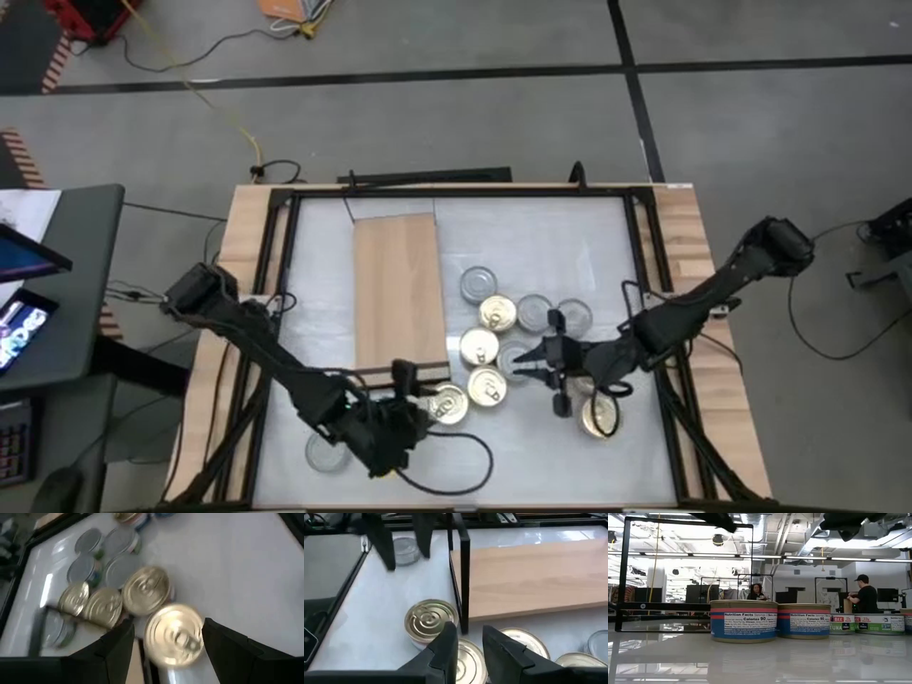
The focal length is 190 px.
[request] Let me know the depth of the gold lid @ (x=464, y=664).
[reply] 237 millimeters
[request] Which is the closer of the two, pixel (x=557, y=557) or pixel (x=542, y=532)?
[reply] pixel (x=557, y=557)
[request] Distance, pixel (x=586, y=540) to the gold lid @ (x=464, y=664)?
[reply] 441 millimeters
